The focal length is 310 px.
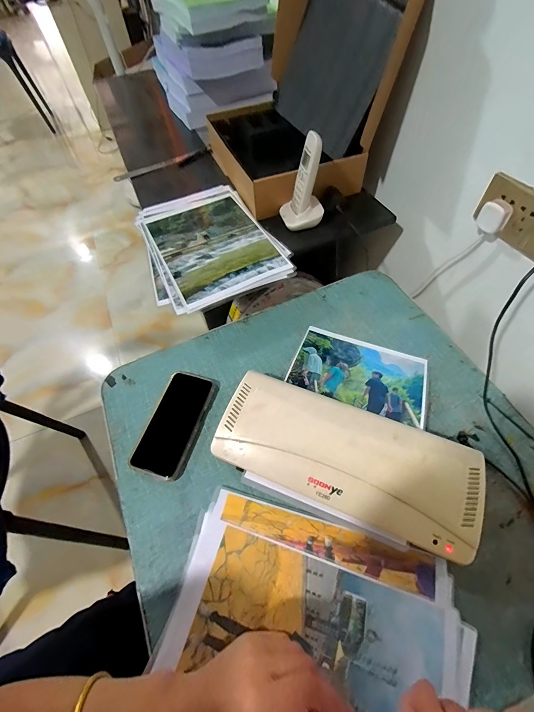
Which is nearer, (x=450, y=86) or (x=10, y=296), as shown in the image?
(x=450, y=86)

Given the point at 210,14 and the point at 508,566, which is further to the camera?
the point at 210,14

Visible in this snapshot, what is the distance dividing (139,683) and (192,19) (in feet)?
3.972

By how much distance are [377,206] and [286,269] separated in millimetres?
335

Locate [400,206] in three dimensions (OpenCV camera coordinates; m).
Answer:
(0.310, -0.347, 0.722)

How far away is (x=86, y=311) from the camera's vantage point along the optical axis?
131.8 centimetres

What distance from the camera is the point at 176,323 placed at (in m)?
1.180

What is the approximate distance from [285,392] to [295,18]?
90.2cm

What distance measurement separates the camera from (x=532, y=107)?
454 millimetres

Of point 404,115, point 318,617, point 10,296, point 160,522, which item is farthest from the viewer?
point 10,296

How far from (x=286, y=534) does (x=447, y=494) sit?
0.204 metres

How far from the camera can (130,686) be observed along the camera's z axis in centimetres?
27.3

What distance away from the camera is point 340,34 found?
2.070 ft

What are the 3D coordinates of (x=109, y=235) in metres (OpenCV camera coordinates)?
(-0.814, -0.621, 1.607)

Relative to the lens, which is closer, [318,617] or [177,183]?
[318,617]

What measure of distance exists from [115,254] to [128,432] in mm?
1261

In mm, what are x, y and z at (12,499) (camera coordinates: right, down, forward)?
(-722, 408, 880)

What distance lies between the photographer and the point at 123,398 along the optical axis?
1.715 ft

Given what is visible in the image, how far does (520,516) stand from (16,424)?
3.954 feet

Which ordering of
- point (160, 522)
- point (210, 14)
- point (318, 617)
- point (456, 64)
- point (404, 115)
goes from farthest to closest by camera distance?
point (210, 14) > point (404, 115) > point (456, 64) > point (160, 522) > point (318, 617)

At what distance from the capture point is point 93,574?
0.785 m

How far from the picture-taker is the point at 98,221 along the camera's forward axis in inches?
64.23

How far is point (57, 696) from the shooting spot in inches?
10.40
